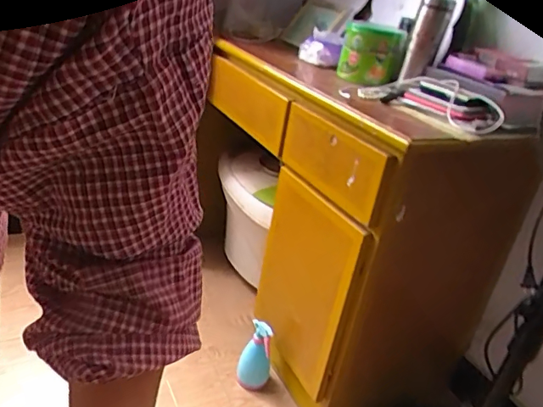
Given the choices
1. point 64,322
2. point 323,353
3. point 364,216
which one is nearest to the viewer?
point 64,322

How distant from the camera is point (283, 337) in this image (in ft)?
3.984

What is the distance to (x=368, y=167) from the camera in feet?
2.896

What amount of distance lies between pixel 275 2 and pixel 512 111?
0.843 metres

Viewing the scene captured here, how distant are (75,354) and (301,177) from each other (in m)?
0.794

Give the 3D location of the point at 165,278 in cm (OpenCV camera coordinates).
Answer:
(-7.6, 5.4, 34.7)

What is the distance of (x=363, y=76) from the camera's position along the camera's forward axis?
1.145 m

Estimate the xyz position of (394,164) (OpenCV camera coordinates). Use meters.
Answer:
(0.214, -0.067, 0.844)

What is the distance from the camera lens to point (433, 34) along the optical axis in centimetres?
106.4

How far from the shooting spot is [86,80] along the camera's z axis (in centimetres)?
23.6

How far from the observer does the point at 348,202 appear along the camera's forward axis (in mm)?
940

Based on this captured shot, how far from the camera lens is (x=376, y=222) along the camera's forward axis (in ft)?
2.951

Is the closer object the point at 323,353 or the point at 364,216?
the point at 364,216

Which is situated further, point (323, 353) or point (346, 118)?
point (323, 353)

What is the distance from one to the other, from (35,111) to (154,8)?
7.9 centimetres

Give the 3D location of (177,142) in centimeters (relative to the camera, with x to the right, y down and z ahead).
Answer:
(-5.4, -3.6, 28.0)

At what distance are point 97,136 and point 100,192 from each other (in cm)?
4.3

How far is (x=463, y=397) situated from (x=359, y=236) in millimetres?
726

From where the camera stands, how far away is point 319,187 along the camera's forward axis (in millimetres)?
1022

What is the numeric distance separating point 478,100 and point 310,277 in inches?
19.96

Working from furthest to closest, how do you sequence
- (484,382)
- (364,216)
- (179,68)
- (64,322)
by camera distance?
(484,382), (364,216), (64,322), (179,68)

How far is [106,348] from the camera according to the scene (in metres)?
0.319

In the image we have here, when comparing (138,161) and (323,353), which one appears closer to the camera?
(138,161)
